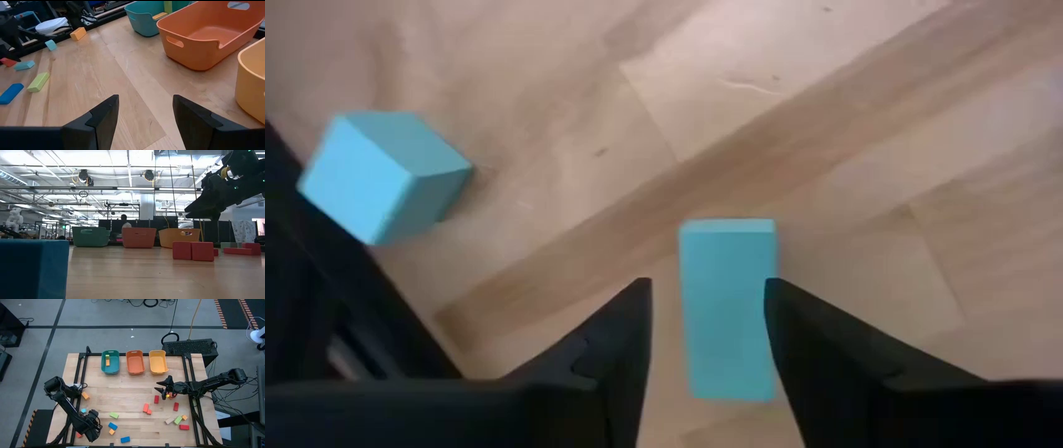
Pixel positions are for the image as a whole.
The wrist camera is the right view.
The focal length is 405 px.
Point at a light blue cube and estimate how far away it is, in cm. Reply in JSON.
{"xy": [384, 175], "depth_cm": 11.7}
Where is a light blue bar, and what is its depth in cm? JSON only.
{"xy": [726, 305], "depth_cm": 12.7}
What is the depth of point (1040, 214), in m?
0.12
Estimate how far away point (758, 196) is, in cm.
13.1
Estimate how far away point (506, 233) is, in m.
0.15
